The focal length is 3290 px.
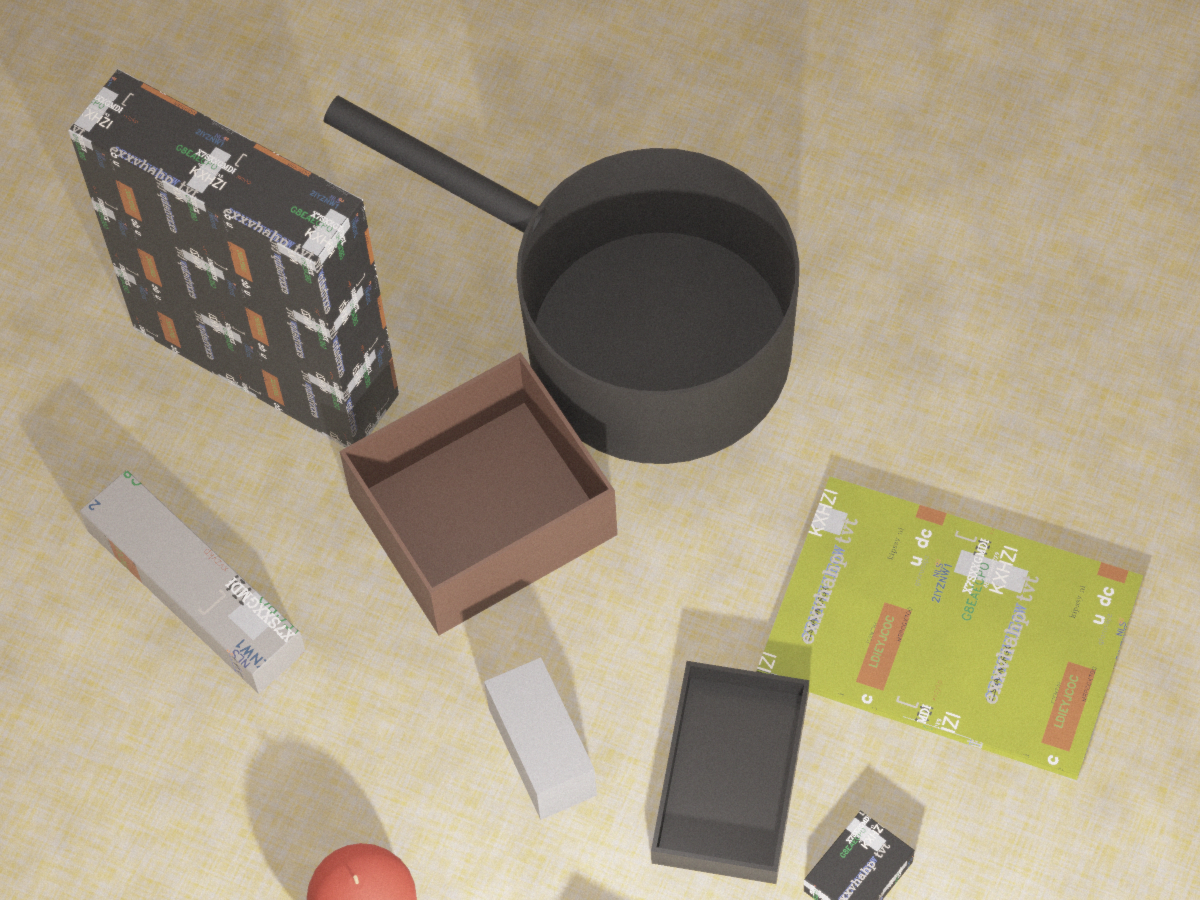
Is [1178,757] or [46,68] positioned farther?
[46,68]

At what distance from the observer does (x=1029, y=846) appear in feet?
7.358

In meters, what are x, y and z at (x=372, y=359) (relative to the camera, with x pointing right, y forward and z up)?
(-0.161, 2.325, 0.064)

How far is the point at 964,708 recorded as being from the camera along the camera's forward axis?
2.279 metres

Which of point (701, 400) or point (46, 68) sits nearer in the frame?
point (701, 400)

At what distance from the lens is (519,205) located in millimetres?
2344

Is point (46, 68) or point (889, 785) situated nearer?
point (889, 785)

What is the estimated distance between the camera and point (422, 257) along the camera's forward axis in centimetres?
246.2

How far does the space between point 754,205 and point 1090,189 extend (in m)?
0.276

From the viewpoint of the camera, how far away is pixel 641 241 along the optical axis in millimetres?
2458

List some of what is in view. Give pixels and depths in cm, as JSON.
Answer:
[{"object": "box", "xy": [193, 581], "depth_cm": 231.0}, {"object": "tray", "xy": [730, 772], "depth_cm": 227.0}]

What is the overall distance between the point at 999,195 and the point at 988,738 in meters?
0.440

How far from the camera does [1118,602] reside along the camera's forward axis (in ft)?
7.580

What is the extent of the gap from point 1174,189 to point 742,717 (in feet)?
1.761

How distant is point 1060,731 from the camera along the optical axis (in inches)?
89.33

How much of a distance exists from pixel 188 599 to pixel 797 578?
429 mm

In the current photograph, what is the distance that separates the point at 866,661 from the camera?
7.535 ft

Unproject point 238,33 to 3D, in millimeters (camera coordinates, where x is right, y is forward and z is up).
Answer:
(-281, 2556, 324)
